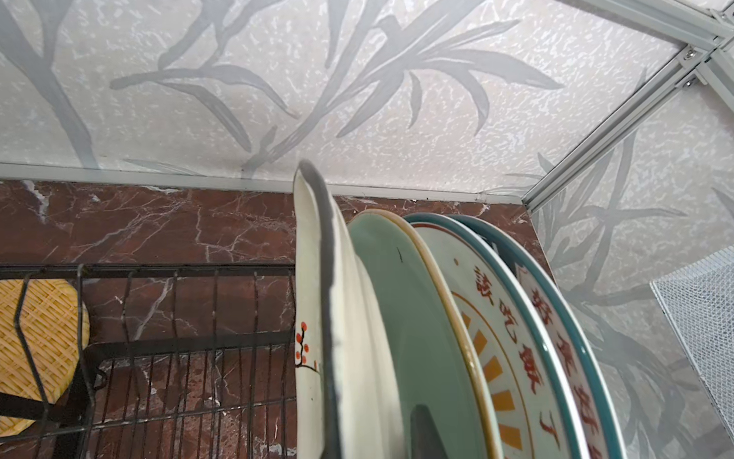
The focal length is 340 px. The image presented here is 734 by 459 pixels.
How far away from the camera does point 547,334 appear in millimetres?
121

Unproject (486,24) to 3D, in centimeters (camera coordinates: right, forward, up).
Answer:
(15.1, 41.9, 24.0)

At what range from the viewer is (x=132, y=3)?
353 mm

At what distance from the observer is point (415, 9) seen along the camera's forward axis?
392 mm

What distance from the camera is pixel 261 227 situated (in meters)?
0.527

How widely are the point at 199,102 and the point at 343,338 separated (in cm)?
46.9

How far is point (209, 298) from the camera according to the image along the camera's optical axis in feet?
1.507

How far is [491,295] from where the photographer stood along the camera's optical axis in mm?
141

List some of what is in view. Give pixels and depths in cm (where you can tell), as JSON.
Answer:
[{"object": "lettered-rim plate", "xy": [573, 353], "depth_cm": 11.2}, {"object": "cream floral plate", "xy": [369, 340]}, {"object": "racked sunburst plate", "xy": [500, 353], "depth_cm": 14.1}, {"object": "pale teal plate", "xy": [416, 340]}]

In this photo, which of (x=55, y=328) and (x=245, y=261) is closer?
(x=55, y=328)

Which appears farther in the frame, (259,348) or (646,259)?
(646,259)

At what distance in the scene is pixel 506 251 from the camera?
142mm

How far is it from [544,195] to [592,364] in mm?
707

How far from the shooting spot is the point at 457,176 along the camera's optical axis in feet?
2.196

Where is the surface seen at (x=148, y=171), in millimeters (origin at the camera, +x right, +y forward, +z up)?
(-321, 527, 80)

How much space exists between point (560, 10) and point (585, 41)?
0.075m

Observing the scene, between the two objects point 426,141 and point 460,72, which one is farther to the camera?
point 426,141

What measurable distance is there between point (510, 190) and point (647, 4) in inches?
15.84
